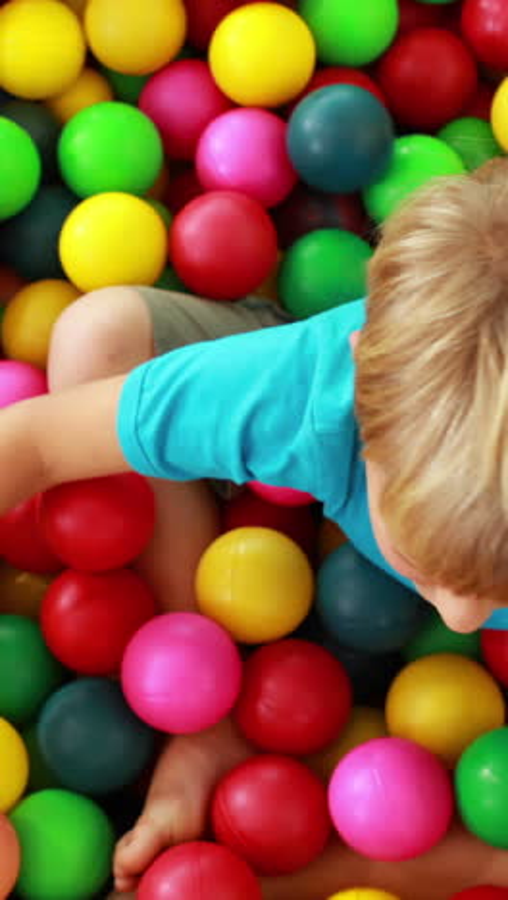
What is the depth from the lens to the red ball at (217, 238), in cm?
128.0
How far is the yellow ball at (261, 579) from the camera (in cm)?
118.3
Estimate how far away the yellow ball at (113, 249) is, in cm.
128.0
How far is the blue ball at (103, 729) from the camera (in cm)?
114.4
